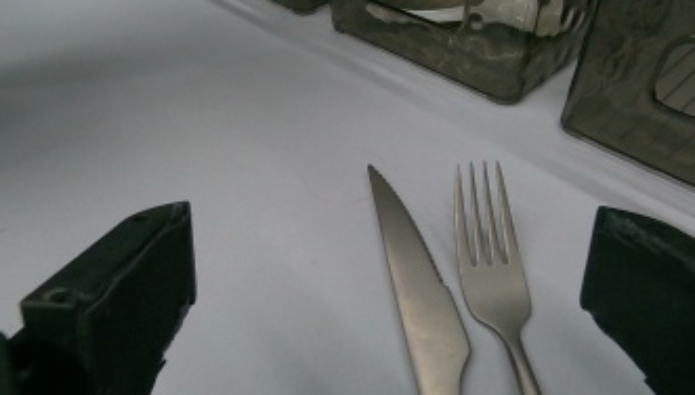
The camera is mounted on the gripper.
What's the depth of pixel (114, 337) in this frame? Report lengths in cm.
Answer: 6.3
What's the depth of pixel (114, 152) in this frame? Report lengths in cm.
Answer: 24.7
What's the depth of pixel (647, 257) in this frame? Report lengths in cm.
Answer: 7.6
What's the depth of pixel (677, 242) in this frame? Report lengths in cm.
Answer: 7.3
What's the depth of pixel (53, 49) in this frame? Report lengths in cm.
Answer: 34.1
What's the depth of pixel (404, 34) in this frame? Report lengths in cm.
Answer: 27.2
